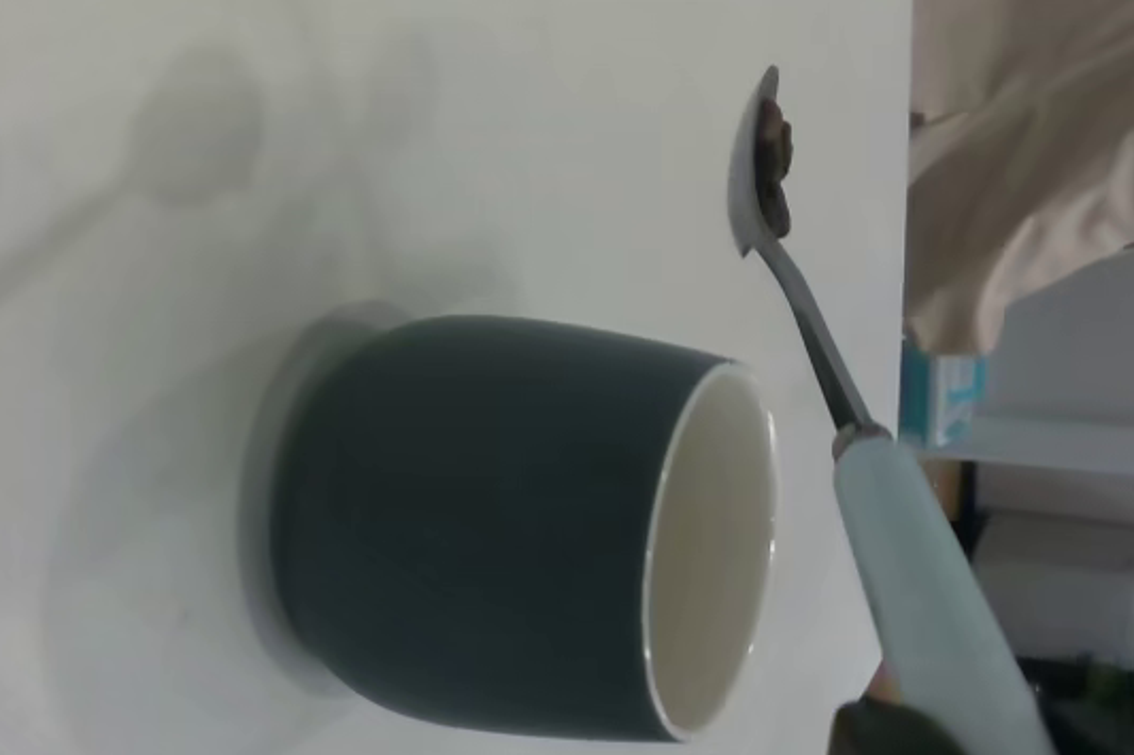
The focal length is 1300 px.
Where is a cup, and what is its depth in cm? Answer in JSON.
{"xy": [522, 534], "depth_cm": 25.1}
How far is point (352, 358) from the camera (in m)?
0.289
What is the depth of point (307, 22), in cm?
28.9
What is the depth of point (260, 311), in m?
0.284
